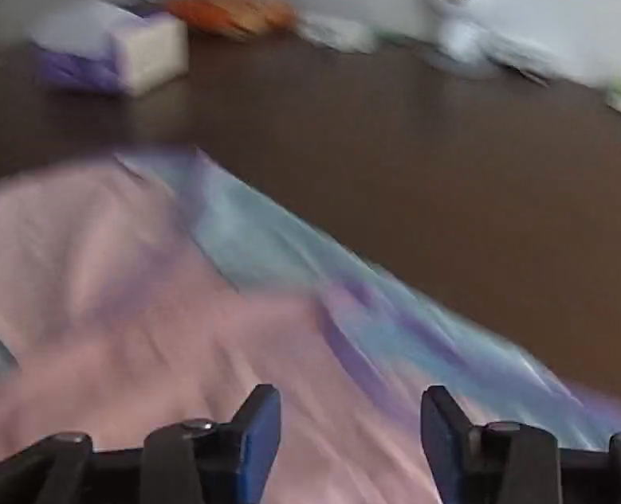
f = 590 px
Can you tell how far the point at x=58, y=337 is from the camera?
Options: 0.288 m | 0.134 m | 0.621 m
0.288 m
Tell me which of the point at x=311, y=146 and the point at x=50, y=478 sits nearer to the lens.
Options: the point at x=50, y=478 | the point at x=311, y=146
the point at x=50, y=478
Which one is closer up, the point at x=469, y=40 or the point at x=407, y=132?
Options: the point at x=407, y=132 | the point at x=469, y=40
the point at x=407, y=132
